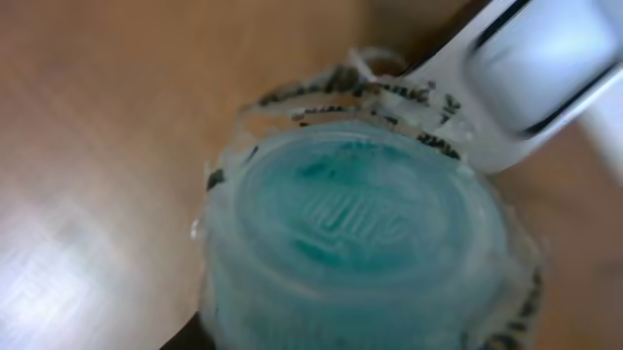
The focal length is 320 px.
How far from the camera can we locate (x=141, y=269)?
19.4 centimetres

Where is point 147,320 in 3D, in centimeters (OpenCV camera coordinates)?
(-4.4, 4.0, 8.6)

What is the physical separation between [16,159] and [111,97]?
60mm

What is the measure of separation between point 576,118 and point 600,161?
0.174 feet

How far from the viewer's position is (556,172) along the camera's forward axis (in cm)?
28.6

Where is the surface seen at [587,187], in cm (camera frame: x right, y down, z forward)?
(26.6, 1.3, 29.8)

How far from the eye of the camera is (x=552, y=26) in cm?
16.9

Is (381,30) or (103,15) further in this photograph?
(381,30)

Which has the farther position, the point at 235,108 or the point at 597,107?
the point at 597,107

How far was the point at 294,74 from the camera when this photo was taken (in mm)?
213

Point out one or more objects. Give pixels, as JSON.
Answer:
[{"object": "teal bottle", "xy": [360, 228]}]

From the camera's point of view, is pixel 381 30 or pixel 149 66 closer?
pixel 149 66

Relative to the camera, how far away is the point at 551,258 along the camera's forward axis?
29.1cm

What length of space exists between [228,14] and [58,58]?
9.9 centimetres

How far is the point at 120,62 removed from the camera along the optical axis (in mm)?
184

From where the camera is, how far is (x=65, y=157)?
0.179 meters

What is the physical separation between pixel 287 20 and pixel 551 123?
173mm

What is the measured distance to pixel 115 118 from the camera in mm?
185
